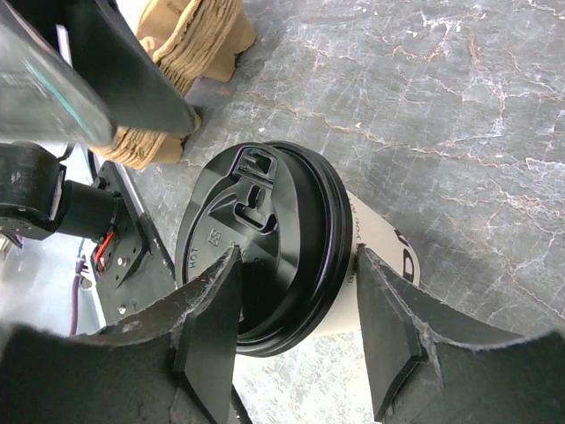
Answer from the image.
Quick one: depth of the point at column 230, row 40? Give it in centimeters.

Approximately 37.9 cm.

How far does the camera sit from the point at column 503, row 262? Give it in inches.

Around 7.6 in.

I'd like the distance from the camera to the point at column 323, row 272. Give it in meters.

The camera is 0.130 m from the point at column 323, row 272.

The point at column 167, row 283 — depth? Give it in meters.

0.389 m or so.

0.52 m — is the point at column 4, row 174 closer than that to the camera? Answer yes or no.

Yes

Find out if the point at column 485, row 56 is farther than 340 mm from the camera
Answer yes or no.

No

